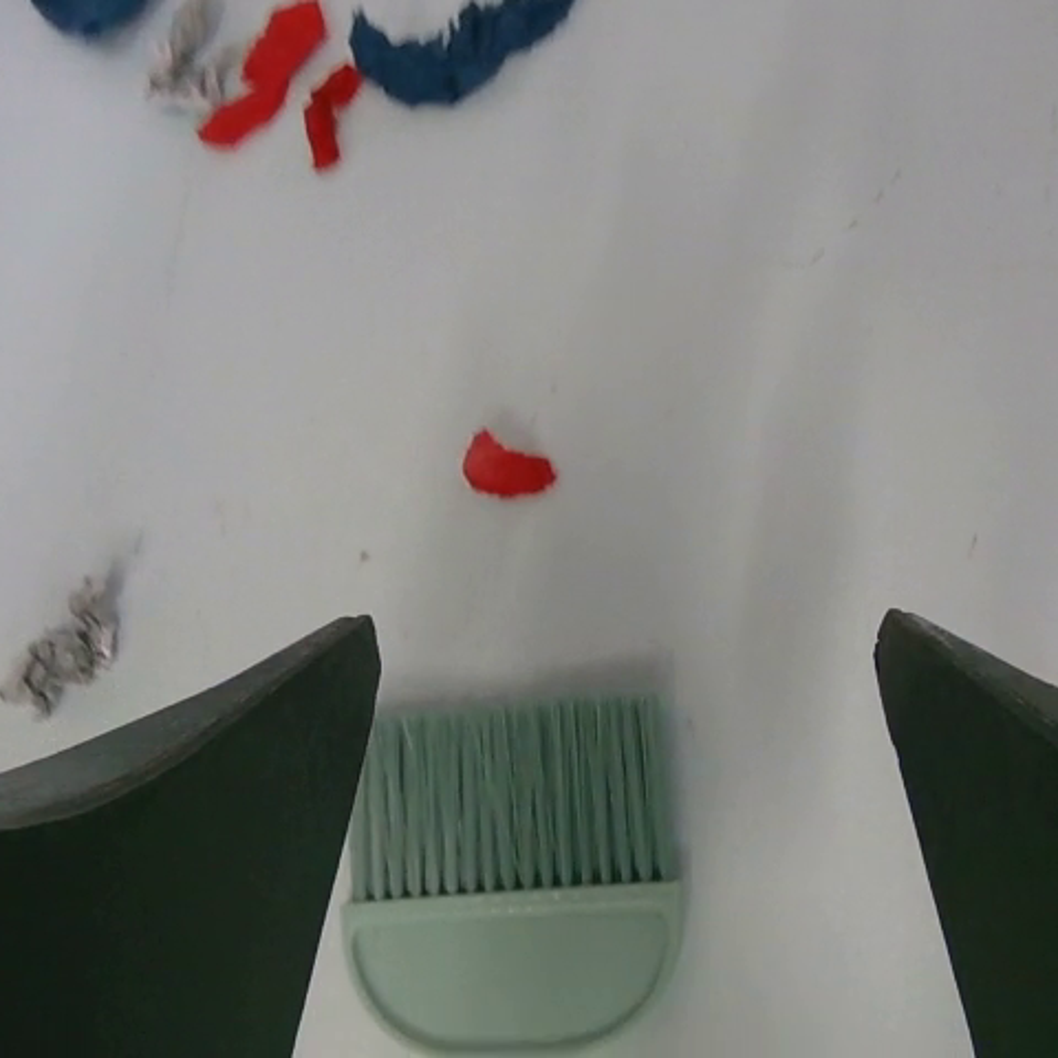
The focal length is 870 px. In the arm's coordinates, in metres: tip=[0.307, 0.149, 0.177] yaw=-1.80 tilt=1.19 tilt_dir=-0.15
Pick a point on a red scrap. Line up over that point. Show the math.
Red scrap: at (508, 463)
Going straight down, the gripper lands at: (718, 712)
Offset right in the picture ≈ -0.075 m
Offset up in the picture ≈ 0.093 m
Picture right, in the arm's axes = (cos(yaw), sin(yaw)) = (cos(-1.80), sin(-1.80)) = (-0.227, -0.974)
Picture up, in the arm's axes = (-sin(yaw), cos(yaw)) = (0.974, -0.227)
Move = offset right × picture right + offset up × picture up = -0.075 × (-0.227, -0.974) + 0.093 × (0.974, -0.227) = (0.108, 0.052) m
New position = tip + move = (0.307, 0.149) + (0.108, 0.052) = (0.415, 0.201) m
Length of the move = √(0.108² + 0.052²) = 0.120 m
Lined up to begin with (within 0.02 m)? 0.120 ≥ 0.02, so no
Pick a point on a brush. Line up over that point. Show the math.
Brush: at (514, 871)
Going straight down, the gripper lands at: (718, 712)
Offset right in the picture ≈ -0.072 m
Offset up in the picture ≈ -0.053 m
Picture right, in the arm's axes = (cos(yaw), sin(yaw)) = (cos(-1.80), sin(-1.80)) = (-0.227, -0.974)
Picture up, in the arm's axes = (-sin(yaw), cos(yaw)) = (0.974, -0.227)
Move = offset right × picture right + offset up × picture up = -0.072 × (-0.227, -0.974) + (-0.053) × (0.974, -0.227) = (-0.035, 0.082) m
New position = tip + move = (0.307, 0.149) + (-0.035, 0.082) = (0.272, 0.231) m
Length of the move = √((-0.035)² + 0.082²) = 0.089 m
Lined up to begin with (within 0.02 m)? 0.089 ≥ 0.02, so no
